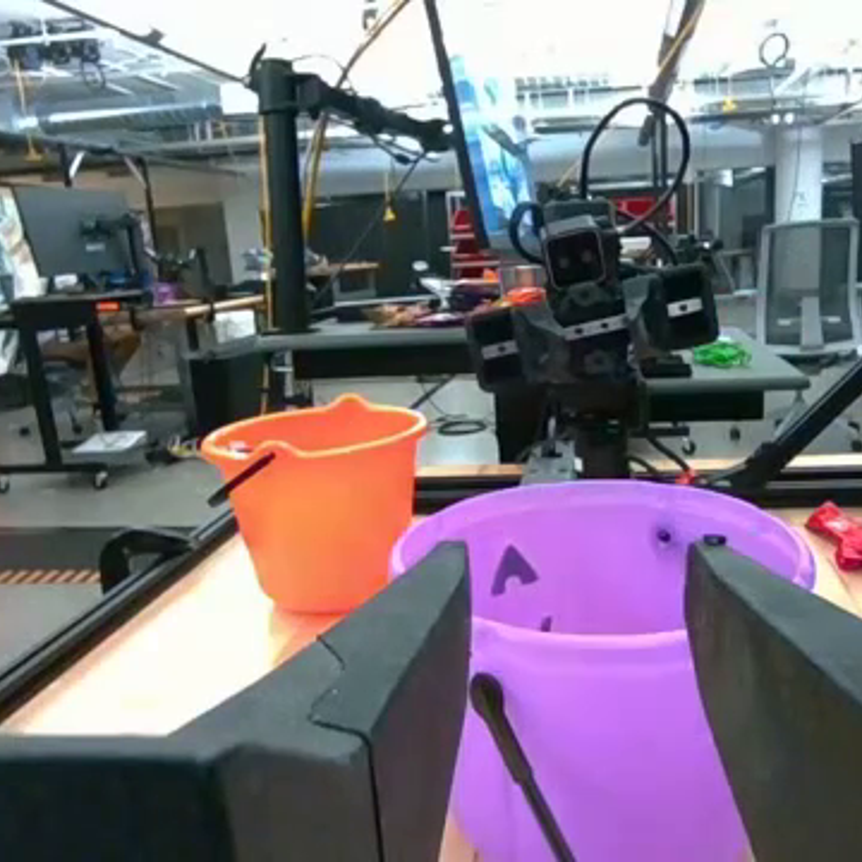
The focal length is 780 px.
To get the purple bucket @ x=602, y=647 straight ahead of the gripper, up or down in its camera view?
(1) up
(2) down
2
